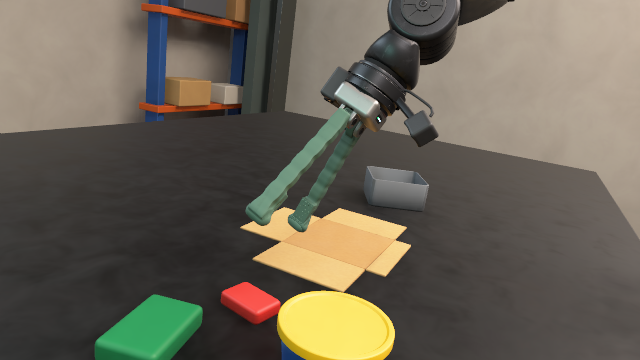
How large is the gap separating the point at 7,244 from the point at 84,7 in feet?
9.78

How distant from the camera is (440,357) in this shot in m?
0.46

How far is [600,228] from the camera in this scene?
0.99m

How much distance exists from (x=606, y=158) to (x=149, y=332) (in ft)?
11.69

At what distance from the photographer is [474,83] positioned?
3478mm

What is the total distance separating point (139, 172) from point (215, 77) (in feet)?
11.82

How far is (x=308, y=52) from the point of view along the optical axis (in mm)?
4061

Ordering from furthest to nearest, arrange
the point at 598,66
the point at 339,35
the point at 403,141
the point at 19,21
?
the point at 339,35 > the point at 598,66 > the point at 19,21 > the point at 403,141

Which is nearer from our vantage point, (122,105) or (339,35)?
(122,105)

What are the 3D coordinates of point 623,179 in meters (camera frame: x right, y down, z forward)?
(2.164, -0.004, 3.153)

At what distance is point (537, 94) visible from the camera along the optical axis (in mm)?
3298

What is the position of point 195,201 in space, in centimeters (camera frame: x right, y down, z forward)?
(-23.0, 4.0, 81.7)

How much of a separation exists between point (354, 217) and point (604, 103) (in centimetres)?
306.3

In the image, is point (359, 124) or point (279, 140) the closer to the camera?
point (359, 124)

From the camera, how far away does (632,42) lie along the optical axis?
2.99m

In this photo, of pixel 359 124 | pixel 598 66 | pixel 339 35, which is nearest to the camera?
pixel 359 124

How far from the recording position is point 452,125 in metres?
3.61

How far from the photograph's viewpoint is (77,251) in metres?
0.58

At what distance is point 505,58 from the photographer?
3.35 meters

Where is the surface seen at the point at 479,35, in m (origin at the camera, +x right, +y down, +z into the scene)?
(1.227, -1.111, 3.401)

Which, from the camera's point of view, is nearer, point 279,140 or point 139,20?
point 279,140

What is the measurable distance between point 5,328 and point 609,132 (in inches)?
142.91

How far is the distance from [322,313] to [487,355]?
0.20 metres
